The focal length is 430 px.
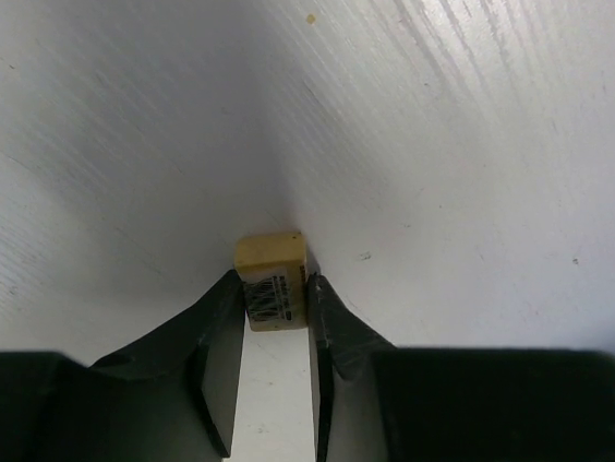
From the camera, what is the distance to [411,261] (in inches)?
5.89

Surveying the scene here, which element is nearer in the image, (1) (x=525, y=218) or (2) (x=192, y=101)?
(2) (x=192, y=101)

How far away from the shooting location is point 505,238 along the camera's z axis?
0.145m

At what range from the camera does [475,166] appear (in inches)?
5.02

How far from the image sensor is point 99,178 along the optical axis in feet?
0.403

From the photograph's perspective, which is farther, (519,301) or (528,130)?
(519,301)

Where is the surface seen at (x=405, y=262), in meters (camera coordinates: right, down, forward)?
(0.034, 0.011, 0.150)

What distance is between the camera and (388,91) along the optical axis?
0.367 ft

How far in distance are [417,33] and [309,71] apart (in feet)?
0.090

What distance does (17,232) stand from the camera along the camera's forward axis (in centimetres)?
13.3

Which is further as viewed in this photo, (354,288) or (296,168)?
(354,288)

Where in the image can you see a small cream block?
(270, 253)

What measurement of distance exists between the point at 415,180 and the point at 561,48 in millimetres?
48

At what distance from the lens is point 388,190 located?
0.131 metres

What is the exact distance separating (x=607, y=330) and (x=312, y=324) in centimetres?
13.8

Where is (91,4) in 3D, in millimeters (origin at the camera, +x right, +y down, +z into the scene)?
(-49, -51, 95)

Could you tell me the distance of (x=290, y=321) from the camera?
151 mm

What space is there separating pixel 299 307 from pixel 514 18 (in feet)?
0.335
